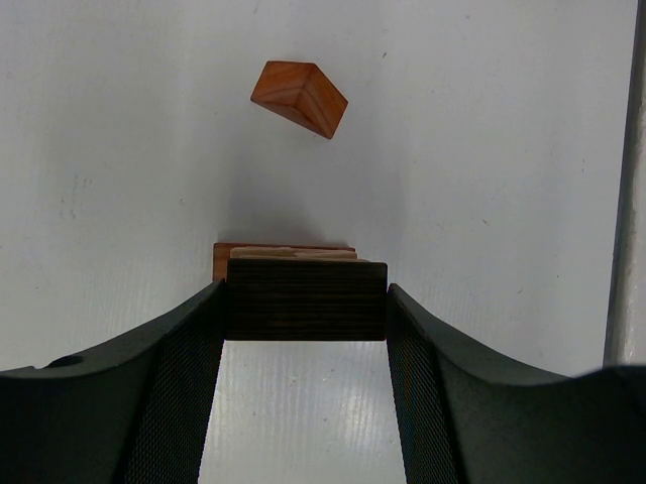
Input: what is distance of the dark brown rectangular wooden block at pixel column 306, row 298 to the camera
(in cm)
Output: Around 14.6 cm.
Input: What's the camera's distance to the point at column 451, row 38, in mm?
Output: 276 mm or so.
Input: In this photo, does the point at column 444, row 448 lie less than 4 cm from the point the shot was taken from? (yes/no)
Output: no
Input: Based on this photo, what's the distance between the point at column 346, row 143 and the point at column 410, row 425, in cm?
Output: Roughly 19.5 cm in a straight line.
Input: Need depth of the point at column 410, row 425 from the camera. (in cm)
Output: The depth is 11.4 cm.
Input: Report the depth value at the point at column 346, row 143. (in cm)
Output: It's roughly 26.7 cm from the lens.
